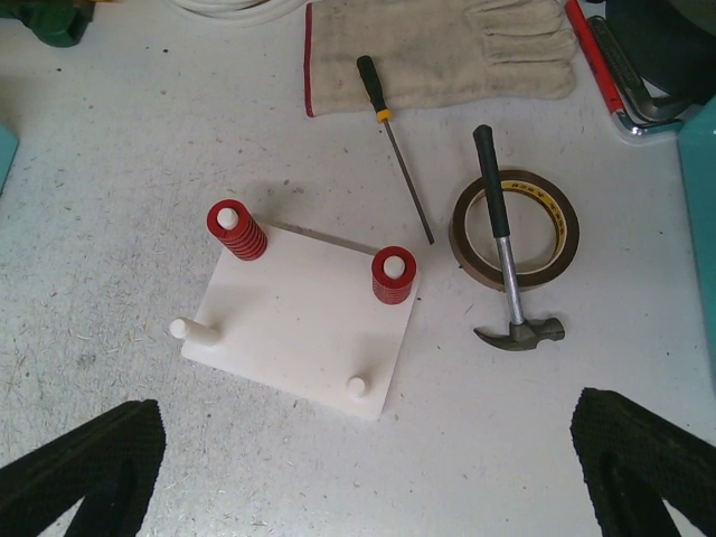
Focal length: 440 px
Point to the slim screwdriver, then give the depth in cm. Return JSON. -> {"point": [374, 86], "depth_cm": 37.4}
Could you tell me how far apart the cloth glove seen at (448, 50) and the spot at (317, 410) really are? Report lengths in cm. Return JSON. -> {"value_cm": 32.9}
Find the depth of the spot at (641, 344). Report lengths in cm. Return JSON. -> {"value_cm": 33.4}
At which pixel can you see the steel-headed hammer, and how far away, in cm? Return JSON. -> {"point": [503, 247], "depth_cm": 31.8}
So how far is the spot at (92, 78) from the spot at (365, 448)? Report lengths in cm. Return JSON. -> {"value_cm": 42.3}
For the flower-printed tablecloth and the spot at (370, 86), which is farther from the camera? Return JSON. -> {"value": null}
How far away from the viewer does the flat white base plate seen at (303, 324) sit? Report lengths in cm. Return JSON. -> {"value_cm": 33.5}
